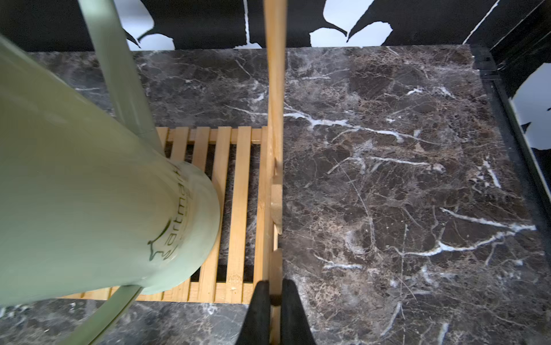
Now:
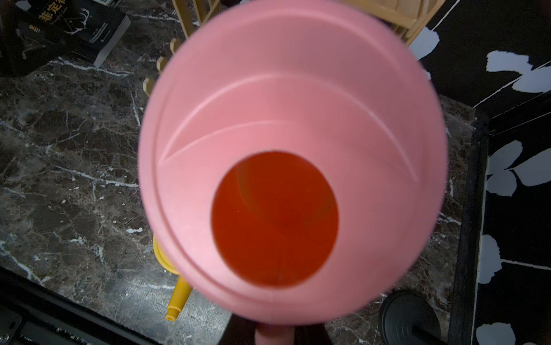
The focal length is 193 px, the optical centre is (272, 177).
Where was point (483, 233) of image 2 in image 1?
out of view
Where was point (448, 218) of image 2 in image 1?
[511, 227]
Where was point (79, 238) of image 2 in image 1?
out of view
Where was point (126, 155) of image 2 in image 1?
out of view
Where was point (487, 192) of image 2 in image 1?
[535, 150]
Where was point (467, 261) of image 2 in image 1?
out of view
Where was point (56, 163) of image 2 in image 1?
out of view
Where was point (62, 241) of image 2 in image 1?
out of view
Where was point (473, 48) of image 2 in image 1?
out of view
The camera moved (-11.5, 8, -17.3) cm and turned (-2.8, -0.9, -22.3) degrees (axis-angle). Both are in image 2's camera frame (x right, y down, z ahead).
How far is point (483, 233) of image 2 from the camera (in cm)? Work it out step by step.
In image 1: out of view, so can't triangulate
Estimated depth ≈ 46.9 cm
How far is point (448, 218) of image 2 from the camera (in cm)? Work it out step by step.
In image 1: (511, 227)
Lens distortion: small
Without the rotation = (511, 227) rotated by (2.8, 0.9, 22.3) degrees = (478, 305)
Parallax in y = 305 - 218 = 87 px
Pixels from centre = 305 - 177 = 128 px
Depth = (focal length * move down - pixels from centre * move ahead) / parallax = (193 * 8 - 128 * (-17.3)) / 87 = (1544 - (-2214.4)) / 87 = 3758.4 / 87 = 43.2 cm
